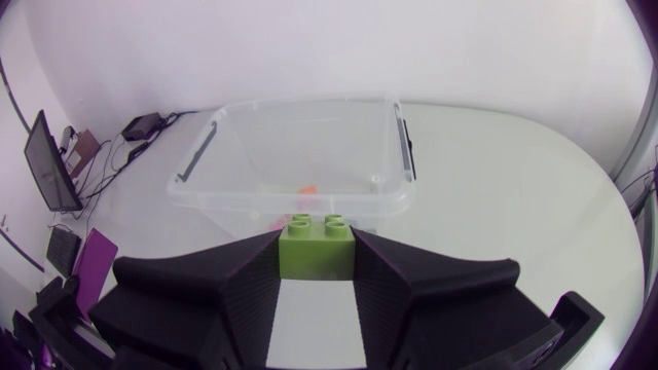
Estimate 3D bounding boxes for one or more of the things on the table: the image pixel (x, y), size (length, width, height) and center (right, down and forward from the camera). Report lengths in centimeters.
clear plastic storage box: [254, 165]; [28.8, 20.4, 17.7]; [-4.4, 0.1, 33.1] cm

